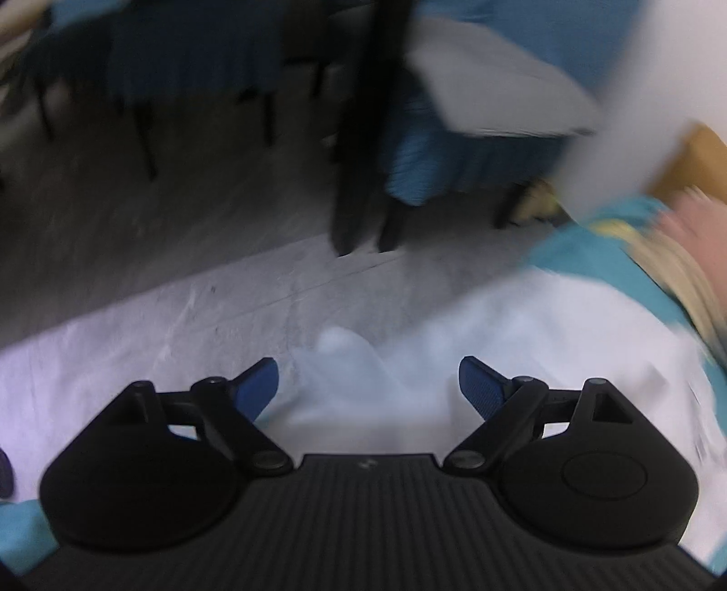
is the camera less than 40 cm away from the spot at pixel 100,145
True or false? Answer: False
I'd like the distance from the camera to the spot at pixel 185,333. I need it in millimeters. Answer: It's about 564 mm away.
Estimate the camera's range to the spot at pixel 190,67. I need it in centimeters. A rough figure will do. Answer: 56 cm, roughly.
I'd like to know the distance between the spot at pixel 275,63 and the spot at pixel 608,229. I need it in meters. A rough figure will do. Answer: Somewhere around 0.76 m.
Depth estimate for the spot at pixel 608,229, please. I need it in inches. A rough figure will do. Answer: That's 12 in.
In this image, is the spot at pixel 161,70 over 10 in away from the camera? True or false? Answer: True
